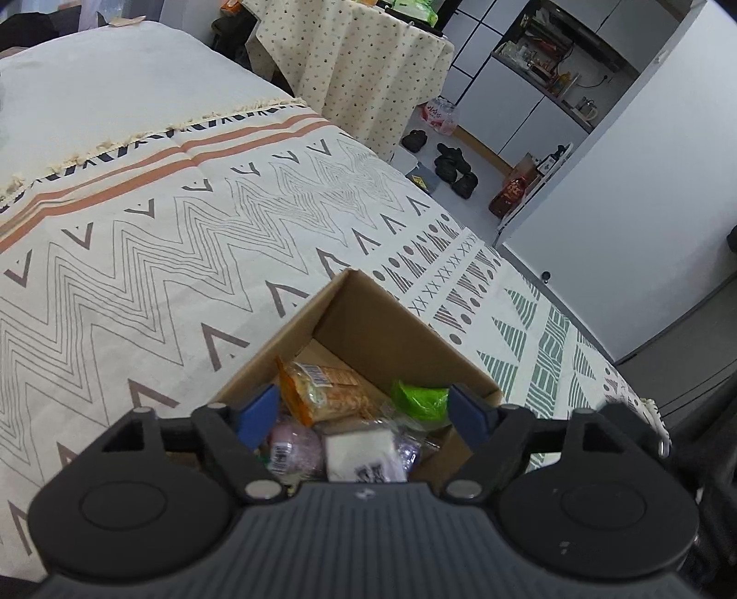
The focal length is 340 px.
<question>what's the gap in depth from the pink packet at <295, 444> to the green packet at <422, 398>
Measure in cm. Format: JSON</question>
<answer>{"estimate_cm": 5.5}</answer>
<question>what's the gap in depth from the white packet at <362, 453> to the open cardboard box at <378, 322>
Measure in cm. Format: JSON</question>
<answer>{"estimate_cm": 5.3}</answer>
<question>what's the gap in depth from the orange cracker pack at <324, 390> to the bedspread at <161, 257>
Measure in cm. Format: JSON</question>
<answer>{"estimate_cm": 7.0}</answer>
